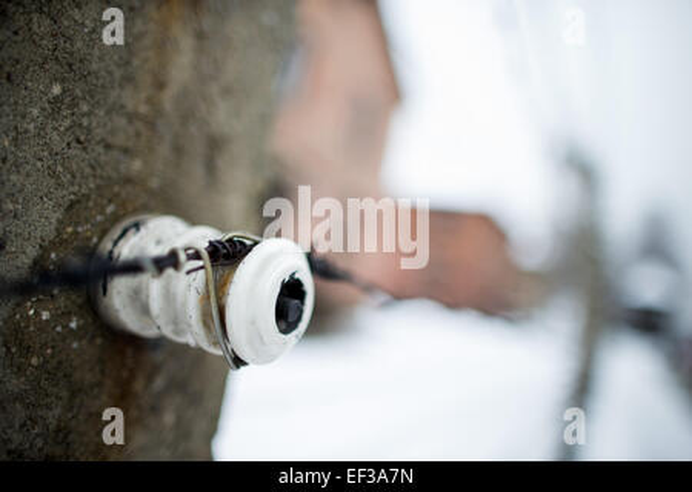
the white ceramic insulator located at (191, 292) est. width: 3.7 centimeters
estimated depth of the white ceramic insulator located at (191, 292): 13.5 centimeters
